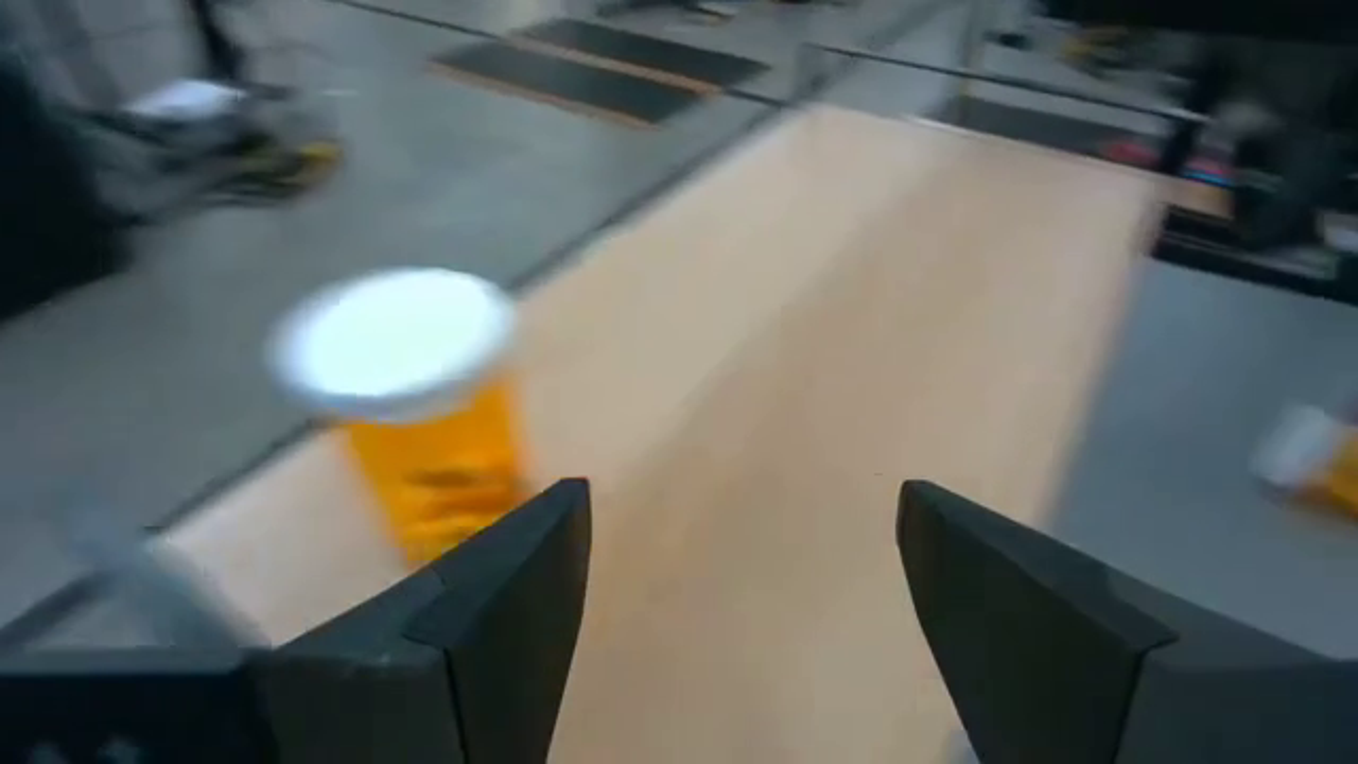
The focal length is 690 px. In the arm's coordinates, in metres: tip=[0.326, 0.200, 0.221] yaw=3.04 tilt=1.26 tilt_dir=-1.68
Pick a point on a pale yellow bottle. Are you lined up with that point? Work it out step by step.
Pale yellow bottle: at (393, 346)
Spot straight below the gripper: (731, 715)
Gap right in the image ~ -0.069 m
Gap up in the image ~ 0.040 m
Image right, in the arm's axes = (cos(yaw), sin(yaw)) = (cos(3.04), sin(3.04)) = (-0.995, 0.101)
Image up, in the arm's axes = (-sin(yaw), cos(yaw)) = (-0.101, -0.995)
Move = gap right * image right + gap up * image up = -0.069 * (-0.995, 0.101) + 0.040 * (-0.101, -0.995) = (0.065, -0.047) m
New position = tip + move = (0.326, 0.200) + (0.065, -0.047) = (0.391, 0.153) m
Distance to move = sqrt(0.065**2 + (-0.047)**2) = 0.080 m
Lined up (within 0.02 m)? 0.080 >= 0.02, so no
